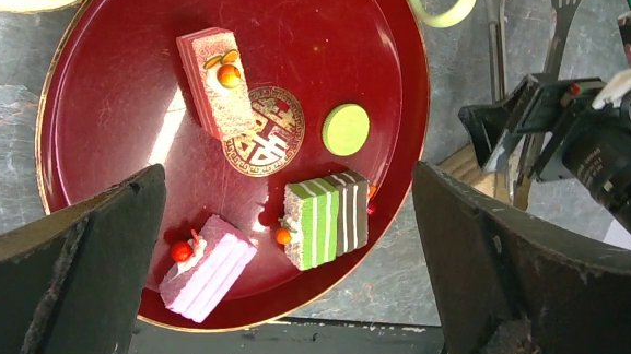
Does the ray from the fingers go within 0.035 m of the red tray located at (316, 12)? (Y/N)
N

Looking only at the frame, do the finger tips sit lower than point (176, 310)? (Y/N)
N

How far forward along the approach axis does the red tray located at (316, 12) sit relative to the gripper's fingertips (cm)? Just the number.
18.9

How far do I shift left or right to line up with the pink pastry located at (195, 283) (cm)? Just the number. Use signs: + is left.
6.5

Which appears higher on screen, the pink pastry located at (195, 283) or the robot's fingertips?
the robot's fingertips

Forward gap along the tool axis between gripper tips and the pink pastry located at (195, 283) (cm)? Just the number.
2.2

